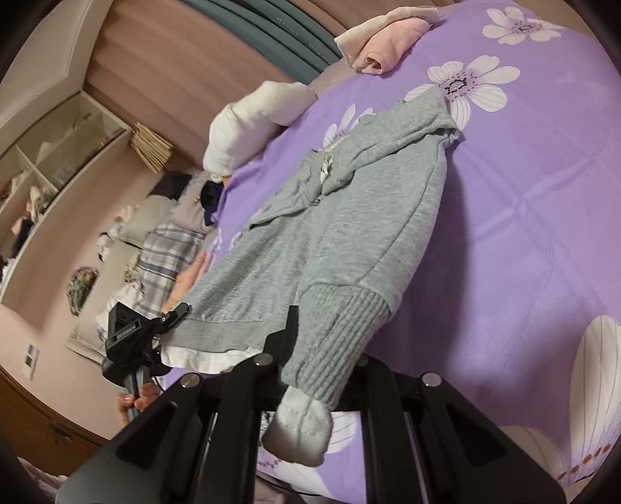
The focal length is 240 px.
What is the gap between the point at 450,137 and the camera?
20.4 cm

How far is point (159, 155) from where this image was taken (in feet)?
4.753

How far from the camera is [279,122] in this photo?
62.9 centimetres

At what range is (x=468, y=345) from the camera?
115mm

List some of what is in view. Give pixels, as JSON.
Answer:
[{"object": "purple flowered bedspread", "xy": [524, 194]}, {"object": "small grey sweatshirt", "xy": [349, 233]}]

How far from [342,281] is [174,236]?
1.245 m

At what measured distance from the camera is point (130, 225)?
1.223 m

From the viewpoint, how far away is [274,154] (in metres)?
0.688

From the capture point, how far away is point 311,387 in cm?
6.9

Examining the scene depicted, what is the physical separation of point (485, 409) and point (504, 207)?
0.465 feet

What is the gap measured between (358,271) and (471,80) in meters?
0.384

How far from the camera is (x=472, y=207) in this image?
0.526ft

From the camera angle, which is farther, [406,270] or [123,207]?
[123,207]

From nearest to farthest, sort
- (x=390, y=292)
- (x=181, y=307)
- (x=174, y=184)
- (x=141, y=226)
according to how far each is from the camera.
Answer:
(x=390, y=292)
(x=181, y=307)
(x=141, y=226)
(x=174, y=184)

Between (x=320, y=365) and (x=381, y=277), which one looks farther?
(x=381, y=277)

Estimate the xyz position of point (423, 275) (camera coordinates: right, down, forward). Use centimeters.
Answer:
(8.7, 1.7, 16.9)

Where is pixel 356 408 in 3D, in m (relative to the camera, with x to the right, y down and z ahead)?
(0.016, 0.054, 0.070)

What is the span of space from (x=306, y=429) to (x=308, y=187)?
39.5 centimetres
